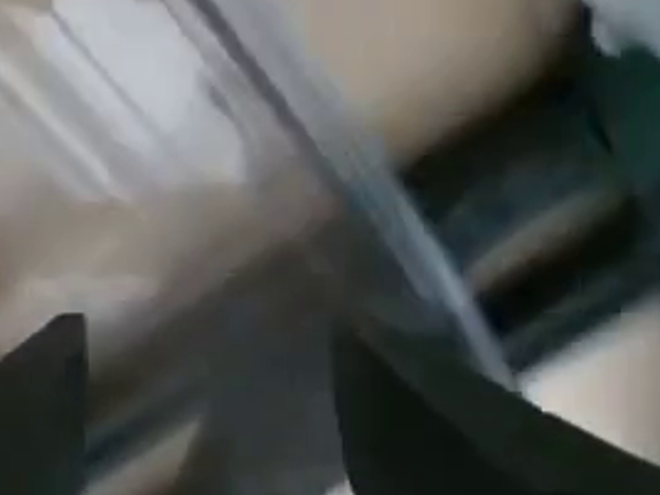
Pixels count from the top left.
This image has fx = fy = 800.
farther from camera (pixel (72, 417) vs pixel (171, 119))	pixel (171, 119)
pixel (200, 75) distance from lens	184 mm
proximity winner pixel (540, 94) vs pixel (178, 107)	pixel (178, 107)
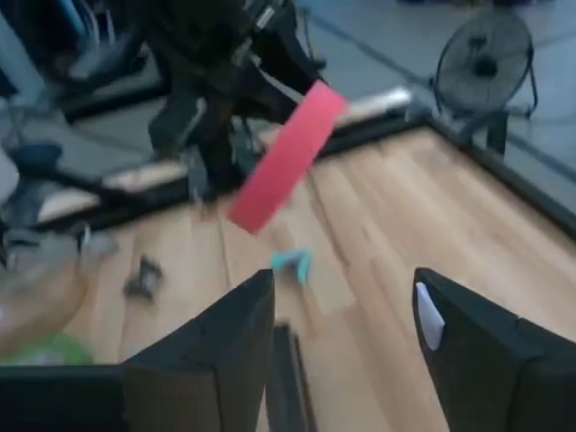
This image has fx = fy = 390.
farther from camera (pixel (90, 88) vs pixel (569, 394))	pixel (90, 88)
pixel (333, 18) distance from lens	4741 mm
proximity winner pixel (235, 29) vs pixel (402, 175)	pixel (235, 29)
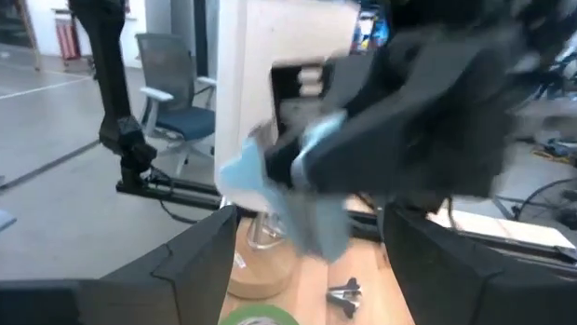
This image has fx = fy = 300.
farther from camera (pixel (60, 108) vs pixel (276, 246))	pixel (60, 108)
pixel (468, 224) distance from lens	710 mm
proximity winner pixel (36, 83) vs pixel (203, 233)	pixel (203, 233)
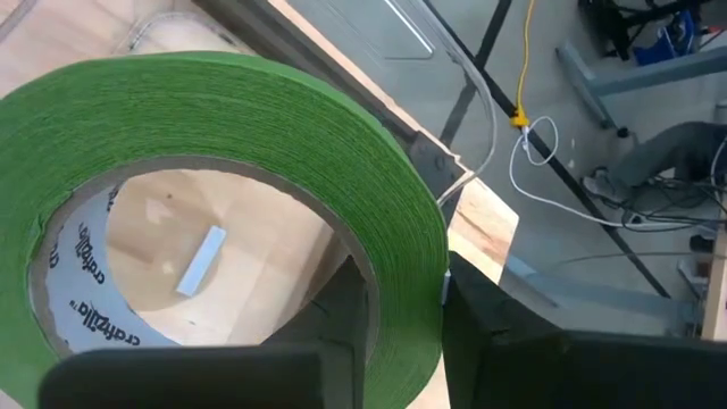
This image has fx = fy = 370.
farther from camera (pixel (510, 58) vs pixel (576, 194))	pixel (576, 194)
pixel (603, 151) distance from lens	2342 mm
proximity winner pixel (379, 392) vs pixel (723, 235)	pixel (379, 392)
